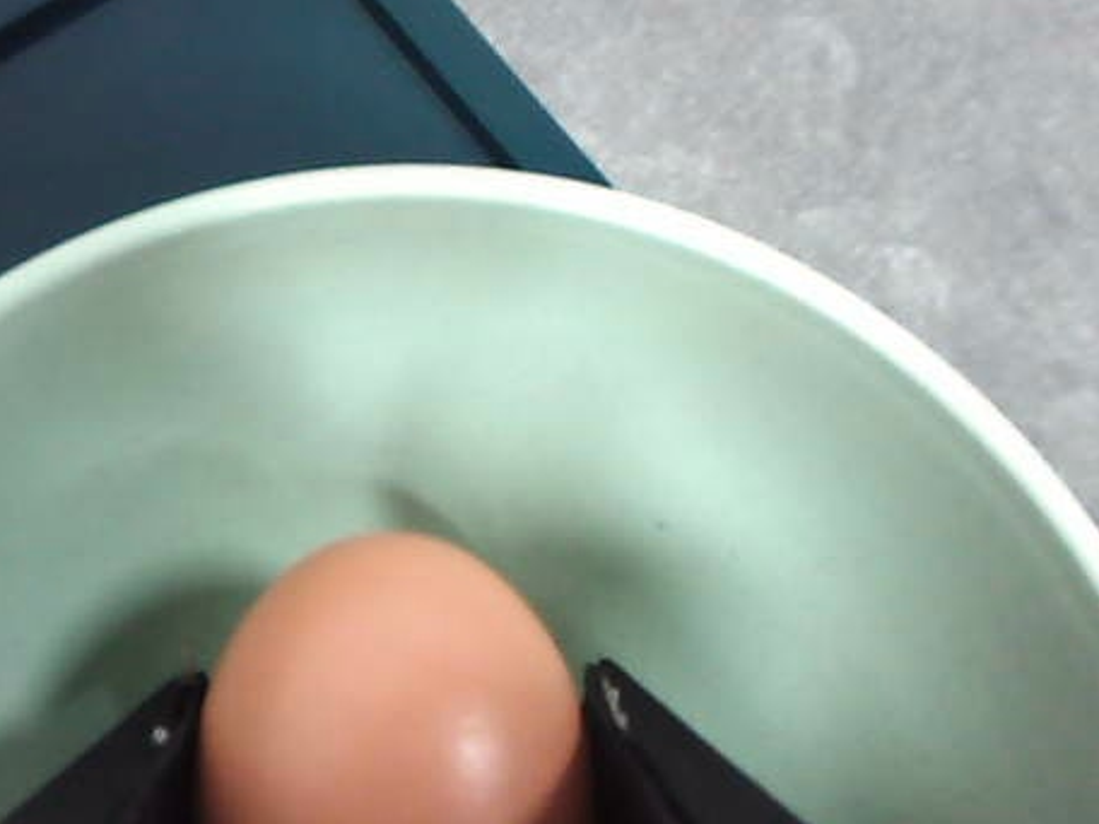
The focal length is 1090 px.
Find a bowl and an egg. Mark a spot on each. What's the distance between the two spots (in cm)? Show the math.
Bowl: at (741, 487), depth ≈ 12.3 cm
Egg: at (398, 796), depth ≈ 9.3 cm
Offset in the image plane ≈ 4.6 cm
Depth offset = 12.3 − 9.3 = 3.0 cm
Total distance = √(offset in the image plane² + depth offset²) = √(4.6² + 3.0²) = 5.5 cm
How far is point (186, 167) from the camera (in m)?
0.17
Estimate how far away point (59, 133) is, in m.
0.17
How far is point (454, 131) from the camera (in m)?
0.17
